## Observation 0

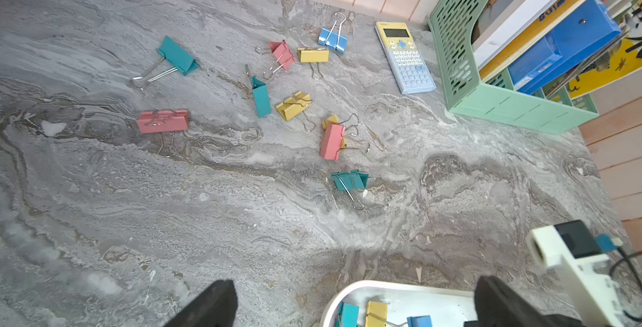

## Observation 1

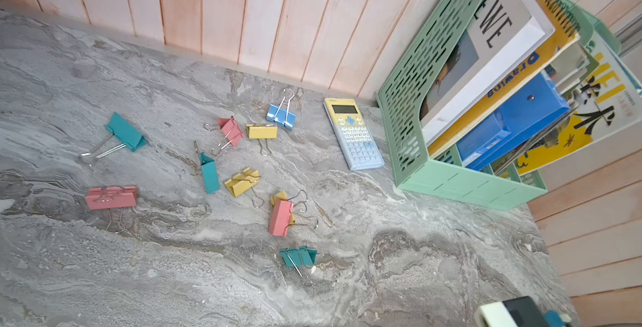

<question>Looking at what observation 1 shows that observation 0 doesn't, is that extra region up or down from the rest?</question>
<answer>up</answer>
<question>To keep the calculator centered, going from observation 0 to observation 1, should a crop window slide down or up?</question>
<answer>down</answer>
